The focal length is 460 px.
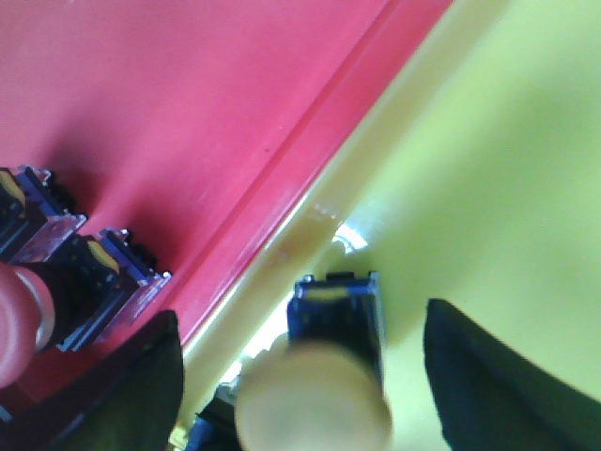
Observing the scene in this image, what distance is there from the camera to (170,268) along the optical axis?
0.621 feet

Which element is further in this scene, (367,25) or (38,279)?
(367,25)

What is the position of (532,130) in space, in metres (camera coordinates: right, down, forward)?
(0.081, -0.030, 0.165)

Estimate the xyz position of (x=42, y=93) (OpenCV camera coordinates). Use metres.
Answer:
(-0.113, -0.053, 0.201)

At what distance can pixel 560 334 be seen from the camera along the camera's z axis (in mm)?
164

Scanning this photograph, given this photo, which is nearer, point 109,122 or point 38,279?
point 38,279

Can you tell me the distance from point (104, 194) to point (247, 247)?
0.259 ft

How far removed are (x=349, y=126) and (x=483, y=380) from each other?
88 mm

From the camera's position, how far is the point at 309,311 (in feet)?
0.47

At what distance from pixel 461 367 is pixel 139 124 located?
0.15m

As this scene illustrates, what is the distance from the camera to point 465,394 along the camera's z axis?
0.306 feet

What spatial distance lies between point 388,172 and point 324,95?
4.1 centimetres

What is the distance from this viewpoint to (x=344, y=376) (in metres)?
0.10

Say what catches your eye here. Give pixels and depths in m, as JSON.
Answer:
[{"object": "yellow button", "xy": [315, 405], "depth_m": 0.104}, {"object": "yellow tray", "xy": [488, 169], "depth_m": 0.168}]

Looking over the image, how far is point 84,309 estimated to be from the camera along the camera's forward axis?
0.16 meters

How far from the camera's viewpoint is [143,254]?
18.5 centimetres

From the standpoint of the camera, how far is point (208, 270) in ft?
0.51
